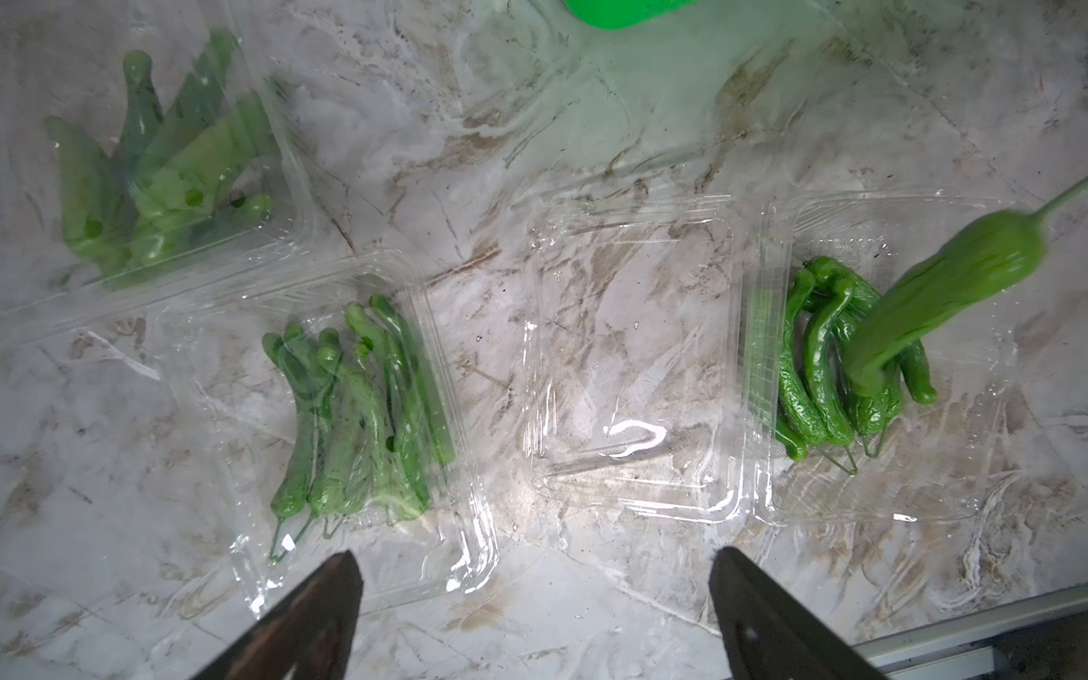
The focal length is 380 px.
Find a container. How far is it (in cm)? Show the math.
Position in the image: (432, 556)
Opposite edges: (277, 277), (377, 609)
Apparent span = sqrt((377 - 277)**2 + (609 - 277)**2) = 347 px
Actual span ~ 22.3 cm
Distance = focal length * actual span / apparent span = 380 * 22.3 / 347 = 24.4 cm
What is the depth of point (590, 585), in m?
0.274
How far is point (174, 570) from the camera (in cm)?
26.2
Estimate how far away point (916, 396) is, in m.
0.221
